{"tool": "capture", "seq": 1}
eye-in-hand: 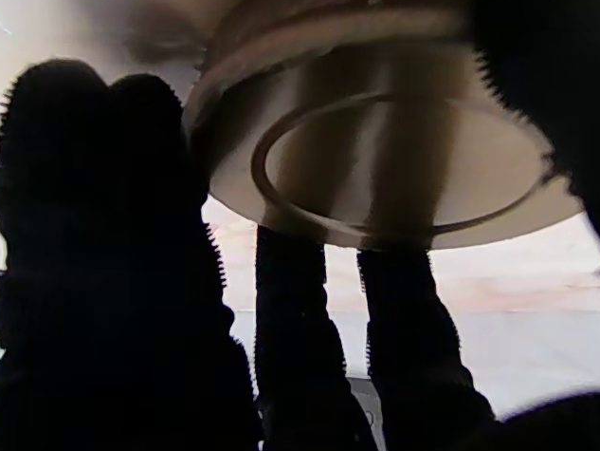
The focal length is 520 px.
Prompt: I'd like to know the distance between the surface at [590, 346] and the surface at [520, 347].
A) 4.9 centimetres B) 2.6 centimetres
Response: A)

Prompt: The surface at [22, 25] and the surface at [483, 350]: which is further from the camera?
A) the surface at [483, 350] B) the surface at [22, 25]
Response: A)

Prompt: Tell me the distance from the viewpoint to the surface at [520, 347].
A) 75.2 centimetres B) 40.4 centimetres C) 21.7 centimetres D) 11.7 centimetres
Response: B)

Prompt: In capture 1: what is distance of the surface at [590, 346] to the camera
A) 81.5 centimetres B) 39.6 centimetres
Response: B)

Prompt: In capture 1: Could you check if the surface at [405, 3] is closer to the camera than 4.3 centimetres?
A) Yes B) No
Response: B)

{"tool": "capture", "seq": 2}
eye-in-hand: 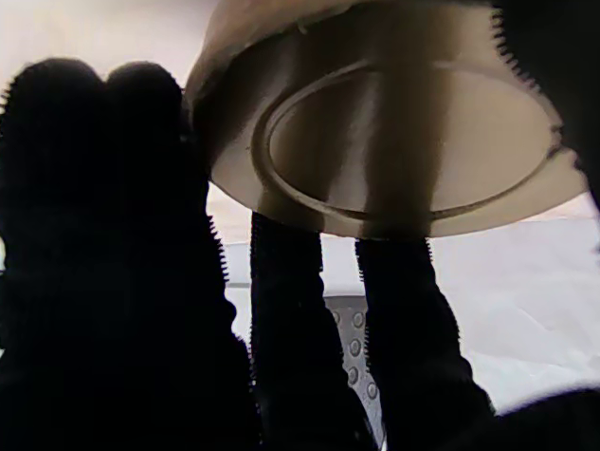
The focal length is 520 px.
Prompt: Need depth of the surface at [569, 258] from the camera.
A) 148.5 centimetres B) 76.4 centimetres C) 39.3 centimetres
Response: C)

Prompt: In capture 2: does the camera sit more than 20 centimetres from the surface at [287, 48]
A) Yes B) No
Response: B)

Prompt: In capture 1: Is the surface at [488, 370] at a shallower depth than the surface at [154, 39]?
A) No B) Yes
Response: A)

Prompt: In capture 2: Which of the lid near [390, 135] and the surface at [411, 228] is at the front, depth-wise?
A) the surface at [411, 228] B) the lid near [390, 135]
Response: B)

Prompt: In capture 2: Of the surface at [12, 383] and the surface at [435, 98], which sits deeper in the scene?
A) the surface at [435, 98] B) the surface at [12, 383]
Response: A)

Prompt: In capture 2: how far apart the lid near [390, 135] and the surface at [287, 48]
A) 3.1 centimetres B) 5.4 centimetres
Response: A)

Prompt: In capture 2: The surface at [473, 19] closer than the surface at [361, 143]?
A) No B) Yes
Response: B)

